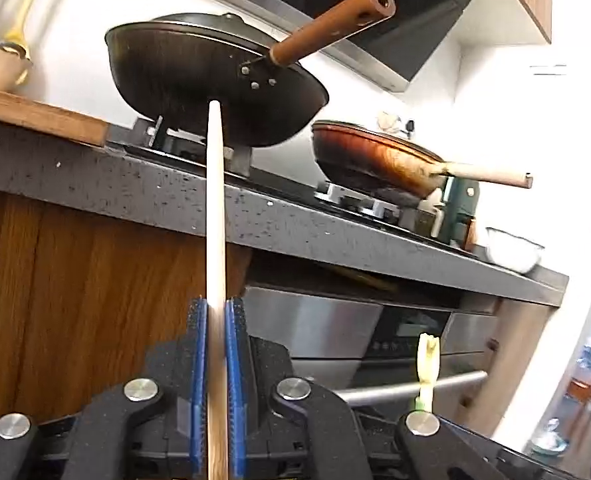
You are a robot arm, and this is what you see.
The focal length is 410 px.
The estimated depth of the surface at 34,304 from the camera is 270 mm.
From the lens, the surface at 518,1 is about 925 mm away.
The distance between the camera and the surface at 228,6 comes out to 845 mm.
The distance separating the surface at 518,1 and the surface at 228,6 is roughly 850 mm.
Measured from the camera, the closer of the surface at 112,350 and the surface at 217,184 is the surface at 217,184.
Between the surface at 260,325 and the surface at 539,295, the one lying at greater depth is the surface at 539,295.
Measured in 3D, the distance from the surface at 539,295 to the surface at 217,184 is 925 mm.
